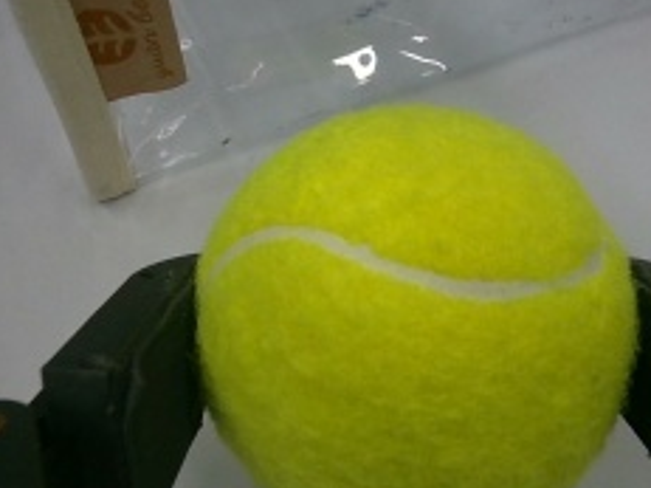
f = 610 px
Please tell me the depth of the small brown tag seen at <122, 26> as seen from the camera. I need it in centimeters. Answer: 12.0 cm from the camera.
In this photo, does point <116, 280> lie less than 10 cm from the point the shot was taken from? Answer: no
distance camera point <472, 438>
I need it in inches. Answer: Somewhere near 2.6 in.
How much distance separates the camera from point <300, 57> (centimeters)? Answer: It's 17.7 cm away.
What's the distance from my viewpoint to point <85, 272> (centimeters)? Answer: Around 14.5 cm.
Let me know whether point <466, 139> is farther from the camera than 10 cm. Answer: no
